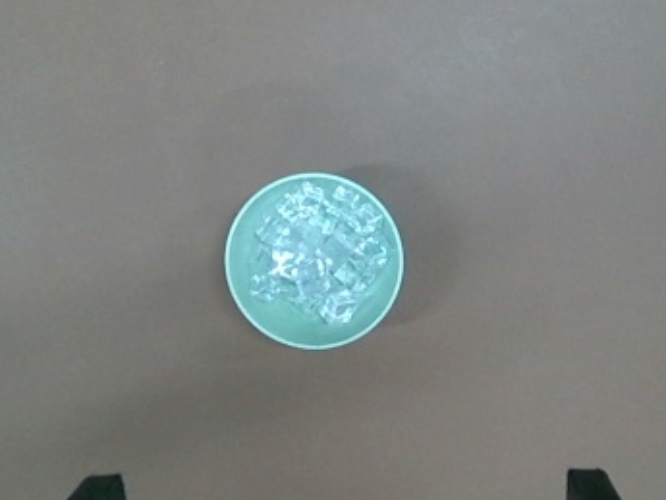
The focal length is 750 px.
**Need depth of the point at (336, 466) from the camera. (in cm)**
approx. 64.4 cm

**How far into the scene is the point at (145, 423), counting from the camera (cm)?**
approx. 65.3 cm

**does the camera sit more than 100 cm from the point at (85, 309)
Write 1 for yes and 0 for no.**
0

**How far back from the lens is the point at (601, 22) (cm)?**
approx. 56.8 cm

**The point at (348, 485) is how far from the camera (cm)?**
approx. 64.6 cm

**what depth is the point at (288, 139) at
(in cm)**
approx. 60.5 cm

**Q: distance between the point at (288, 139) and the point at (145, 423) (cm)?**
approx. 26.9 cm

